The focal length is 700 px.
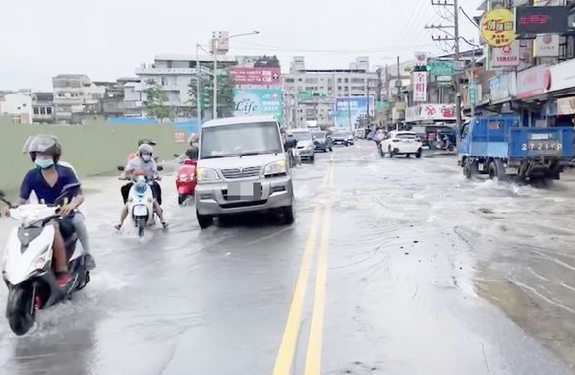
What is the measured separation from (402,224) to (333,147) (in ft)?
175

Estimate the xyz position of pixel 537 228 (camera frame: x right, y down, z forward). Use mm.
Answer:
(4340, 718, 12206)

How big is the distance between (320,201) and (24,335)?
1128 centimetres

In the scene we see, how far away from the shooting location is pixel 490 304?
7033mm

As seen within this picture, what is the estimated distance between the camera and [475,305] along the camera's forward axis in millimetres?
6982

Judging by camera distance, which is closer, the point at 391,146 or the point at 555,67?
the point at 555,67

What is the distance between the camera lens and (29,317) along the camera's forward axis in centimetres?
650

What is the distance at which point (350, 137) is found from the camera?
2926 inches

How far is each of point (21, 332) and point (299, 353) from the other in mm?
2655

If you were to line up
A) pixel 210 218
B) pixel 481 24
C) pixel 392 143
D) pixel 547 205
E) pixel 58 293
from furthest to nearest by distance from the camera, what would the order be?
pixel 392 143 → pixel 481 24 → pixel 547 205 → pixel 210 218 → pixel 58 293

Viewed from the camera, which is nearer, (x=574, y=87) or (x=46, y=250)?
(x=46, y=250)

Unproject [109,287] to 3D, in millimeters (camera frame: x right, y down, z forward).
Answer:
(-2100, 1184, 8279)

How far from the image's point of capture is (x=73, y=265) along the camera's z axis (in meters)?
7.32

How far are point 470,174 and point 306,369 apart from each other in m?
20.6

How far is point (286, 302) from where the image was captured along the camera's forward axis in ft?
23.6

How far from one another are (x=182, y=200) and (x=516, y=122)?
1282 centimetres

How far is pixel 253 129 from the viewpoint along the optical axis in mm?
13302

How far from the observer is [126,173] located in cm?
1227

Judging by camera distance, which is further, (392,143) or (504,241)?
(392,143)

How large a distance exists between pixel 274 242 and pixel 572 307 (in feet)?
16.8

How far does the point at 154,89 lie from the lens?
75.0 metres

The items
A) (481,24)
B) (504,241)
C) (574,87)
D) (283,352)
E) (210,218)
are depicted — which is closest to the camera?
(283,352)

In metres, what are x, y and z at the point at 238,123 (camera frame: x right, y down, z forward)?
(-0.94, -1.22, 13.44)
